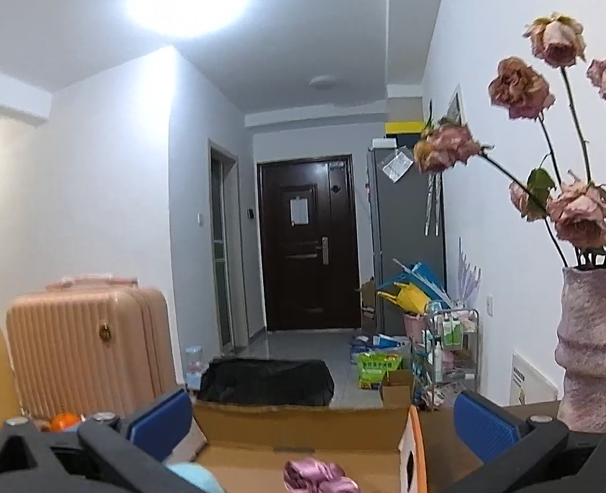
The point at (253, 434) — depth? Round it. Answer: Close to 0.52 meters.
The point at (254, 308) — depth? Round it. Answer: Close to 4.66 meters.
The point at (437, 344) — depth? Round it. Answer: Close to 1.97 meters.
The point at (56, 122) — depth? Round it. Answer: Close to 3.04 meters.
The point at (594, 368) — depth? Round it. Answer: Close to 0.41 meters.
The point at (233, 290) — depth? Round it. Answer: Close to 4.15 meters.
